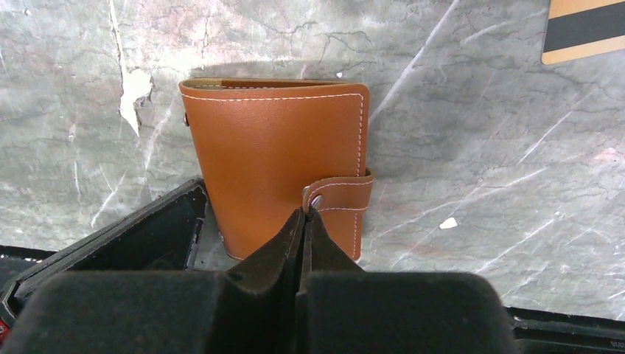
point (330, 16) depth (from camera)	12.3 centimeters
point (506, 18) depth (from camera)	12.1 centimeters
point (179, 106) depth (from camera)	14.7 centimeters
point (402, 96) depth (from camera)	14.1 centimeters
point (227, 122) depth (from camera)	13.1 centimeters
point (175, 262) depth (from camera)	15.0 centimeters
